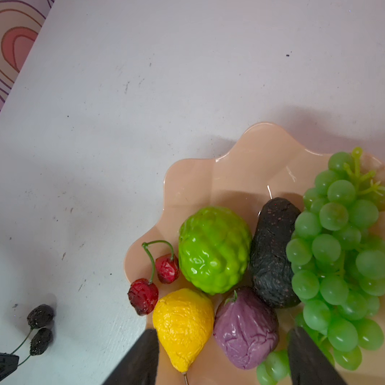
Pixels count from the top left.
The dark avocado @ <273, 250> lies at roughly 20.2 centimeters from the camera.
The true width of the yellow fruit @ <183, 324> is 5.0 centimeters.
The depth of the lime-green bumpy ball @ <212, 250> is 19.9 centimeters.
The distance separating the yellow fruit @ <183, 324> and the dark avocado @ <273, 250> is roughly 9.3 centimeters.
